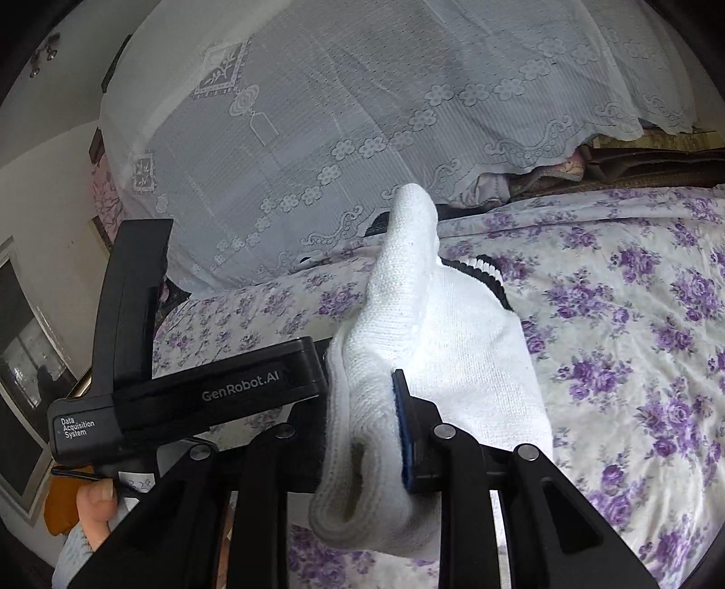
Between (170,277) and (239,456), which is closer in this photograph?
(239,456)

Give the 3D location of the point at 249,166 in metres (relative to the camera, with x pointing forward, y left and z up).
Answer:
(0.550, 0.268, 0.329)

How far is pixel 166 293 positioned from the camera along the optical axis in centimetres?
118.5

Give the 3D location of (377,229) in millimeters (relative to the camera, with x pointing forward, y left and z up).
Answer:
(569, -26, 164)

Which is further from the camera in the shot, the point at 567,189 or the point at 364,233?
the point at 364,233

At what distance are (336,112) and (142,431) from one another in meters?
0.56

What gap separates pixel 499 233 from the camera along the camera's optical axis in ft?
1.06

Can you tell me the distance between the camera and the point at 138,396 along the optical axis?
0.212ft

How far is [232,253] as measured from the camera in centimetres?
72.9

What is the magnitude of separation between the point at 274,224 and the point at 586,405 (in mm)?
676

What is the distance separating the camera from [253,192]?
0.59 meters

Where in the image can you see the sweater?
(453, 326)

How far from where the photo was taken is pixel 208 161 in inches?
21.92

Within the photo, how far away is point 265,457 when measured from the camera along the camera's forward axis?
0.218 ft

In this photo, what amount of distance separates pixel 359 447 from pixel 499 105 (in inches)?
19.20

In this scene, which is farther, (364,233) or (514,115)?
(364,233)

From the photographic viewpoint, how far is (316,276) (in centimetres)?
50.3

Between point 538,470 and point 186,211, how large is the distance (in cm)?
89.9
